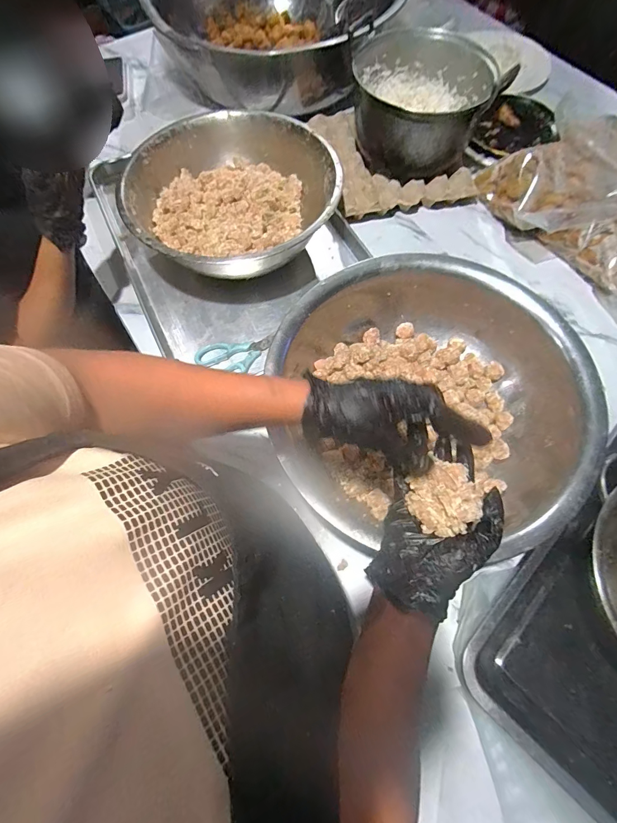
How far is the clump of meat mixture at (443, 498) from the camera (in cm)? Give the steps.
Edge pixels: (443, 461), (443, 538)
Real span ≈ 7.4 cm
Apparent span = 538 − 461 = 77 px
Focal length ≈ 380 px
Distance = focal length × real span ÷ apparent span = 380 × 7.4 ÷ 77 = 36.5 cm
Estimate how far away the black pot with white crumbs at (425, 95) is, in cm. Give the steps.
Edge pixels: (352, 70), (519, 70)
Real span ≈ 31.1 cm
Apparent span = 519 − 352 = 167 px
Distance = focal length × real span ÷ apparent span = 380 × 31.1 ÷ 167 = 70.8 cm
